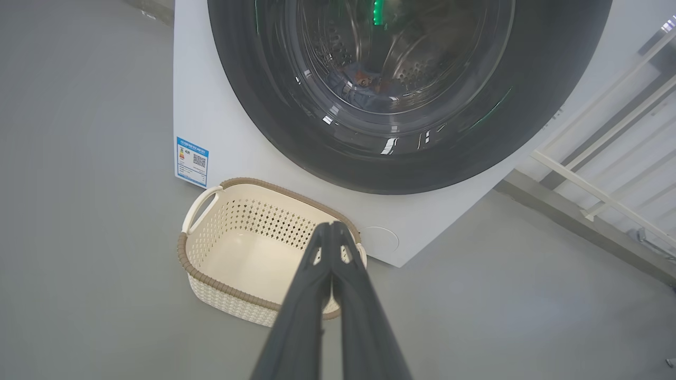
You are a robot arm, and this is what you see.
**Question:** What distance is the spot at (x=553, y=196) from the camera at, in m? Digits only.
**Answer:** 1.319

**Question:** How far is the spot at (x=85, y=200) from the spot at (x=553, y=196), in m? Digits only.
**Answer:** 1.815

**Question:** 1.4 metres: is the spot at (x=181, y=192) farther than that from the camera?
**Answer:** No

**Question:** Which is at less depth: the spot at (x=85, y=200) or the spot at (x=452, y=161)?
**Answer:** spot at (x=452, y=161)

